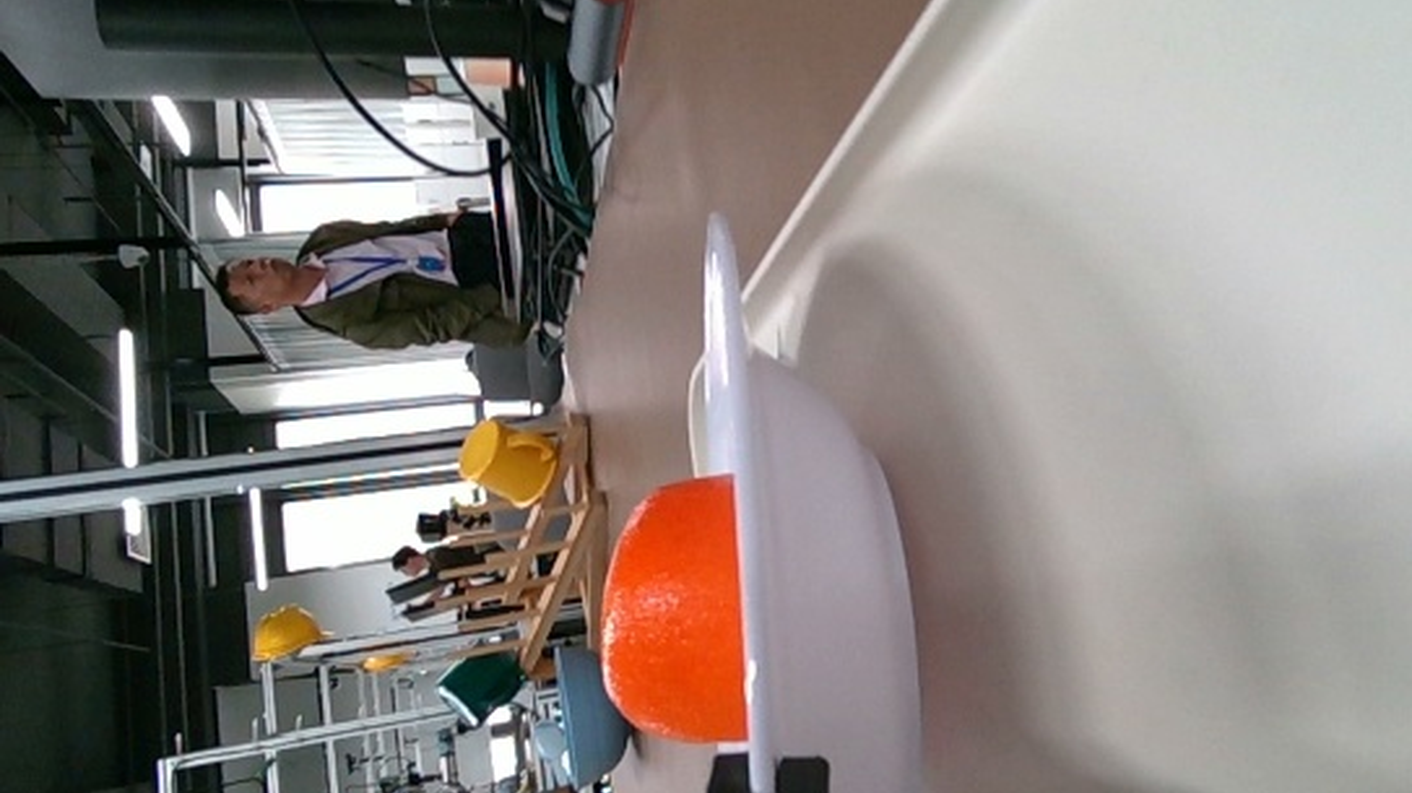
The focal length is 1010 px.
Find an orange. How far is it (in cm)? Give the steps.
Pixel: (672, 651)
Edge pixels: (666, 486), (675, 736)
Span in the image = sqrt((675 - 666)^2 + (736 - 486)^2) = 250 px
Actual span ≈ 6.2 cm
Depth = focal length * actual span / span in the image = 1010 * 6.2 / 250 = 25.0 cm
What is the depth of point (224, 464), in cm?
123.7
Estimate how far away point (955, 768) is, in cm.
24.1
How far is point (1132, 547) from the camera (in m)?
0.165
